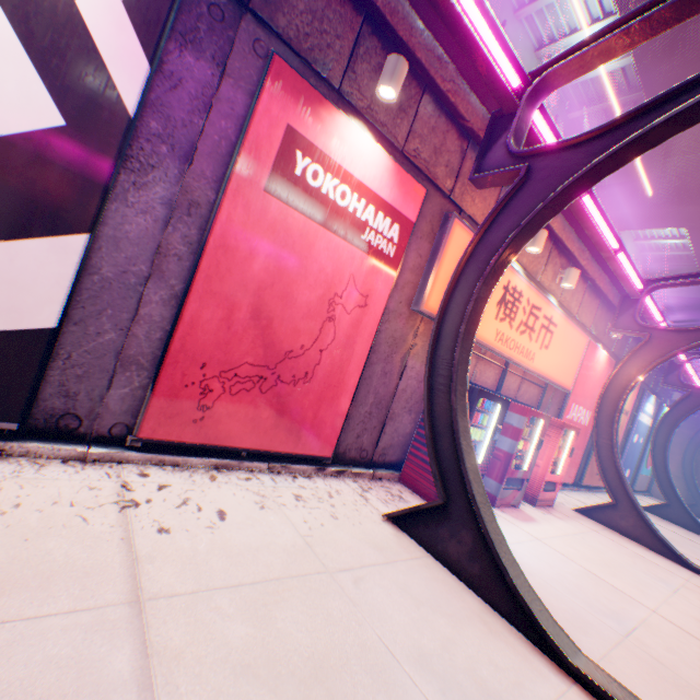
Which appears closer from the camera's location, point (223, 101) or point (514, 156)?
point (223, 101)

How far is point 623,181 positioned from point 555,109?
4379 millimetres

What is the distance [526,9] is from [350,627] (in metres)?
17.8

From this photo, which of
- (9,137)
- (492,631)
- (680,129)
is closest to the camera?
(9,137)

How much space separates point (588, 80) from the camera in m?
14.1

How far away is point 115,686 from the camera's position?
1.67 metres

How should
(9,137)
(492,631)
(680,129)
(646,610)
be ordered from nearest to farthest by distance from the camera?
(9,137)
(492,631)
(680,129)
(646,610)

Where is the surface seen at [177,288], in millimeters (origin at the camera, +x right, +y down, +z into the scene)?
(-1831, -657, 3721)

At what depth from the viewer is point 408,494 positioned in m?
5.74

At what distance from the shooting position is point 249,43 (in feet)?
12.0

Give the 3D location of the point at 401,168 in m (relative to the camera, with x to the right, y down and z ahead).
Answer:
(0.74, -2.56, 4.95)

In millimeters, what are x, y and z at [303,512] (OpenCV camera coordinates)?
(-525, 1833, 3949)

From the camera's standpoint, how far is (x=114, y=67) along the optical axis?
2.97 meters

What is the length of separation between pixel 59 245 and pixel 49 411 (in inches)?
60.9

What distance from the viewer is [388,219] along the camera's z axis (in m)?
5.00

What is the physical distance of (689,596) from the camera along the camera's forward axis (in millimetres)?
5680

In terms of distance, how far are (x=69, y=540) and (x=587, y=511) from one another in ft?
34.4

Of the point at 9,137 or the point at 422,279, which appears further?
the point at 422,279

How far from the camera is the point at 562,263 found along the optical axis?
8.46 m

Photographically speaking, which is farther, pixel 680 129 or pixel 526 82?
pixel 526 82

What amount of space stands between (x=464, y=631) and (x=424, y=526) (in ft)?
4.15

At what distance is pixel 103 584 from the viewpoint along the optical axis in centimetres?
218

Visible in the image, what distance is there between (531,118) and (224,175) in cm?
422
